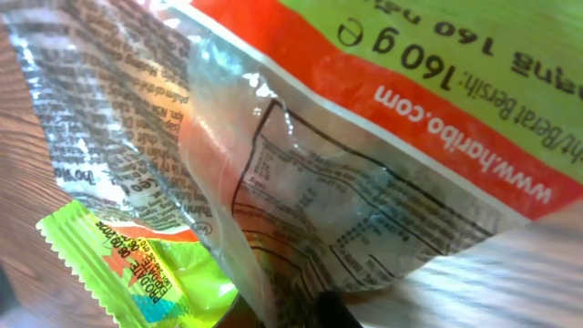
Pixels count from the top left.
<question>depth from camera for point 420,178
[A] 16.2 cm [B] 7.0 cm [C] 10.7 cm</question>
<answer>[B] 7.0 cm</answer>
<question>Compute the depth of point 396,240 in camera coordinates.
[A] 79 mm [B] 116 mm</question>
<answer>[A] 79 mm</answer>
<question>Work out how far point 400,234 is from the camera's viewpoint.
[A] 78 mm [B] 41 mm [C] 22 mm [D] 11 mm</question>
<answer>[A] 78 mm</answer>
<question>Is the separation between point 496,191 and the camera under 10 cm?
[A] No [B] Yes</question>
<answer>[B] Yes</answer>
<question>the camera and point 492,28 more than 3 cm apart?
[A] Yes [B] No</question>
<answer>[A] Yes</answer>
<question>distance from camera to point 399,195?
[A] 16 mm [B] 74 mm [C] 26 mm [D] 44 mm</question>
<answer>[B] 74 mm</answer>
